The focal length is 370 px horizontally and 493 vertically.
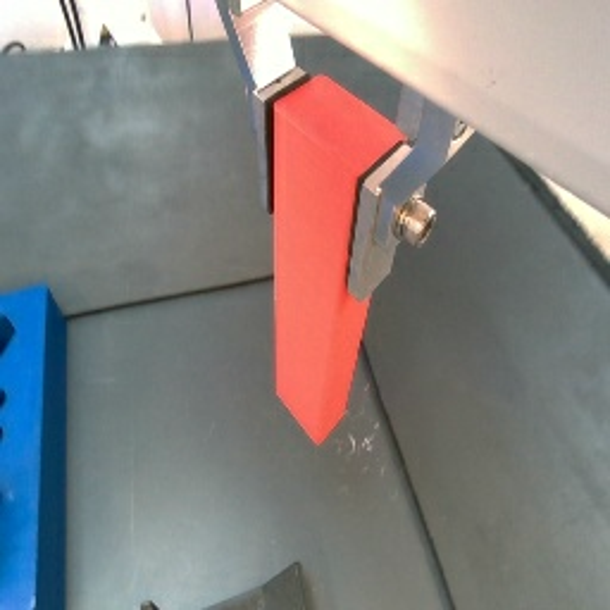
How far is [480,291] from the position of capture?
1.144 feet

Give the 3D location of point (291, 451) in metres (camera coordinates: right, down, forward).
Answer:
(-0.006, 0.105, 0.362)

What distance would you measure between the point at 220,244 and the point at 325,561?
276 mm

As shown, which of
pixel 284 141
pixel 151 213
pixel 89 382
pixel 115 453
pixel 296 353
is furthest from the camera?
pixel 151 213

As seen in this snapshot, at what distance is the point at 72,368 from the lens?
1.271 feet

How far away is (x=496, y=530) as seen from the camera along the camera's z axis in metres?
0.292

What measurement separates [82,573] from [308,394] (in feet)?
0.795

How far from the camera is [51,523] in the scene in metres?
0.289

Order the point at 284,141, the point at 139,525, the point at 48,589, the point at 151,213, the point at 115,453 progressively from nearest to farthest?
the point at 284,141, the point at 48,589, the point at 139,525, the point at 115,453, the point at 151,213

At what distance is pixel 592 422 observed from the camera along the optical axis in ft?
0.891

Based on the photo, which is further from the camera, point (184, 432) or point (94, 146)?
point (94, 146)

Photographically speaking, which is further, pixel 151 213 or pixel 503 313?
pixel 151 213

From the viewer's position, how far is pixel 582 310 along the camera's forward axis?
0.963 feet

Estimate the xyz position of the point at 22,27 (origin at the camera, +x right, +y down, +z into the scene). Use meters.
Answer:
(-0.354, -0.271, 0.477)

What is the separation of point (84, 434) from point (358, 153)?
351 mm

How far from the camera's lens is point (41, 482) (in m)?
0.286

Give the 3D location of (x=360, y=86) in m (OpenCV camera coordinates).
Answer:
(0.084, -0.219, 0.492)

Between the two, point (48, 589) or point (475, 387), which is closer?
point (48, 589)

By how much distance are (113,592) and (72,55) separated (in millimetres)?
386

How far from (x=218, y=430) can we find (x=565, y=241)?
33.8 cm

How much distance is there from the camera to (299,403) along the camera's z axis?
214 millimetres

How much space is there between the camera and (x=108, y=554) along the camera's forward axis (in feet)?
1.008

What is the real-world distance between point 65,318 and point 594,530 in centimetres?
50.3
